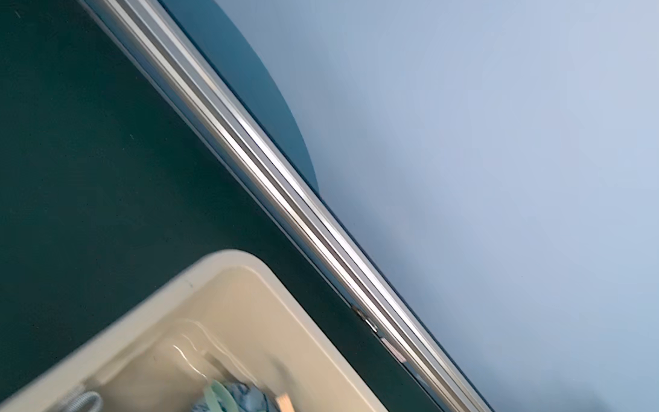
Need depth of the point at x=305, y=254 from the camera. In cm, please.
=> 49.8 centimetres.
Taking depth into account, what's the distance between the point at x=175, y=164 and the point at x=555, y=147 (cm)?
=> It's about 36.5 centimetres.
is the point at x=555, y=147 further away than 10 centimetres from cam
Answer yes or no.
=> yes
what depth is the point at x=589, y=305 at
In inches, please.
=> 13.8 inches, roughly.
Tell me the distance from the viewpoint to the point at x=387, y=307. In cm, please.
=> The point at x=387, y=307 sits about 45.7 centimetres away.
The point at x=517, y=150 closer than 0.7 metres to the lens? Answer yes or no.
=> yes
